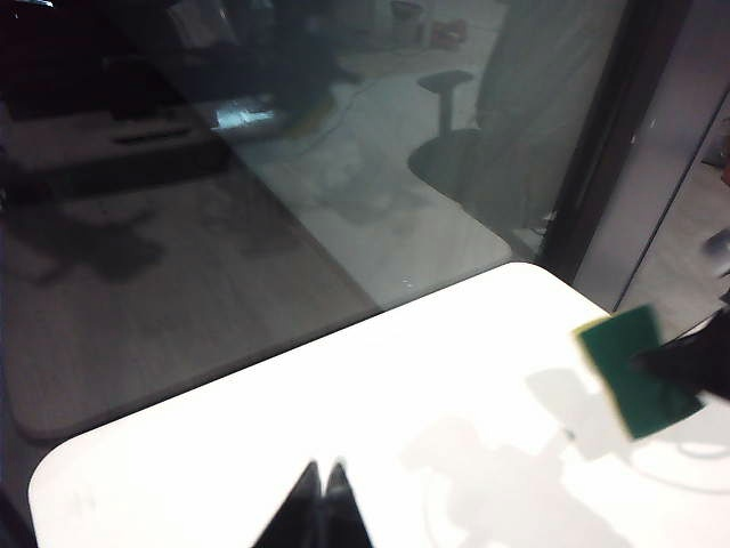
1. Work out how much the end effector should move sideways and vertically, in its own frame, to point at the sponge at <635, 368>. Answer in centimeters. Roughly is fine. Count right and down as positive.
[23, 21]
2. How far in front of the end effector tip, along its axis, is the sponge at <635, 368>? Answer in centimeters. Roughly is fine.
30
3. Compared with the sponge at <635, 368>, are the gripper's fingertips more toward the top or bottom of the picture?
bottom
